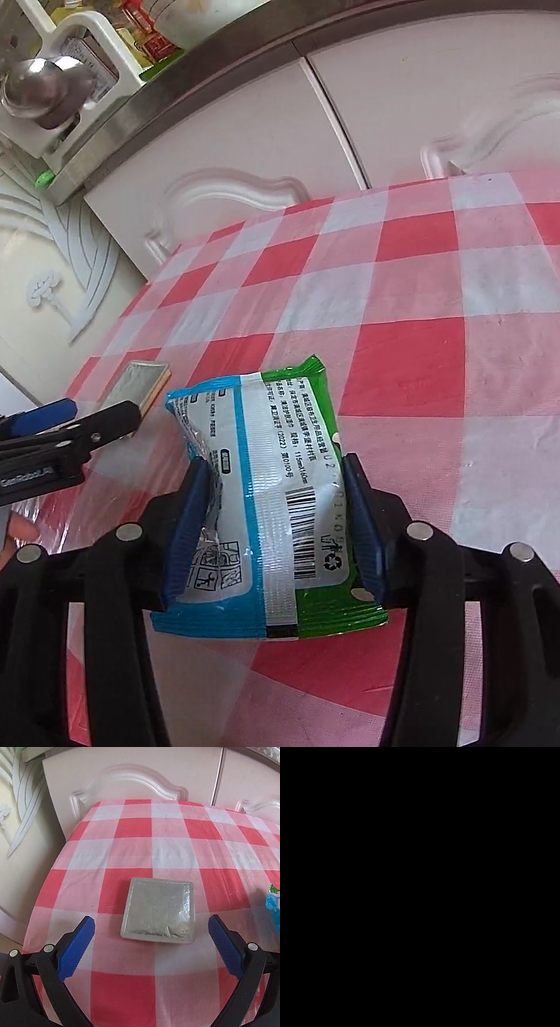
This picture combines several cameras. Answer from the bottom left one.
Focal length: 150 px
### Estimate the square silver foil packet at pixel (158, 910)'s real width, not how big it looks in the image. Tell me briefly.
Close to 2.5 inches.

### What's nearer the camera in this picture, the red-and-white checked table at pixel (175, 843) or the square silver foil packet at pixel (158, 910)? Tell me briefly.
That would be the square silver foil packet.

